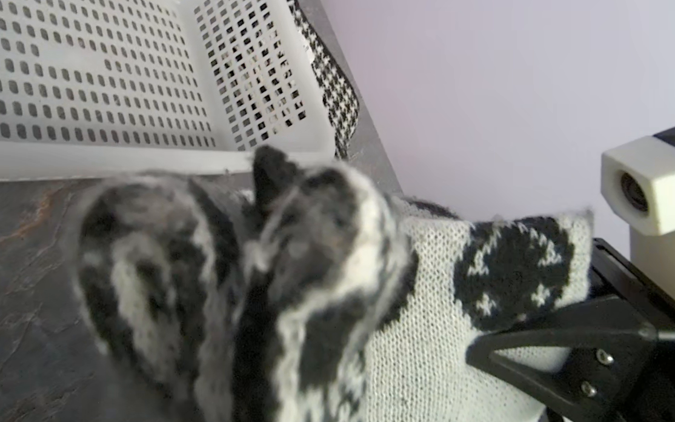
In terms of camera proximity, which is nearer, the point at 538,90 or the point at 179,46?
the point at 179,46

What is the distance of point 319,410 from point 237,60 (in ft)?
1.256

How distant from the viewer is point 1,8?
0.251 metres

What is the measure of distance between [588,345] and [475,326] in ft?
0.166

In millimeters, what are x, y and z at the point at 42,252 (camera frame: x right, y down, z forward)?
(-186, 25, 230)

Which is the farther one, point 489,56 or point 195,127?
point 489,56

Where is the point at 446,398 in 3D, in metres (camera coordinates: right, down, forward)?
(0.053, 0.090, 0.234)

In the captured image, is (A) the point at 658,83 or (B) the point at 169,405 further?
(A) the point at 658,83

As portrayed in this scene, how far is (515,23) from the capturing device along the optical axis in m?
0.679

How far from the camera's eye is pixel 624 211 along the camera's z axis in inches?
8.92

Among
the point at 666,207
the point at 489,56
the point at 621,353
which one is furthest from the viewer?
the point at 489,56

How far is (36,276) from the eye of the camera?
224mm

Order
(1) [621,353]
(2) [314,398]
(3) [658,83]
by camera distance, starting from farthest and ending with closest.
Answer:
1. (3) [658,83]
2. (1) [621,353]
3. (2) [314,398]

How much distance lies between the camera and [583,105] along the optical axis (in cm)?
65.7

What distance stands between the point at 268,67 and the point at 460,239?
0.816 ft

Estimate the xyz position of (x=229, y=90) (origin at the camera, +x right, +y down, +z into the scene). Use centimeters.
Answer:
(-11.3, -11.7, 40.1)

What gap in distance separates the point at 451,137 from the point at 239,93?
43.7cm

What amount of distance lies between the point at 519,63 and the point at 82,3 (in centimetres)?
62.4

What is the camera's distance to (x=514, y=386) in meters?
0.242

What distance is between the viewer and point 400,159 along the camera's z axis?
76.6 cm

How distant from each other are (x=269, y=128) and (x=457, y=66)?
45.0cm

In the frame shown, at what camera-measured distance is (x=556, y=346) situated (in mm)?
231

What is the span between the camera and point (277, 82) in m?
0.379
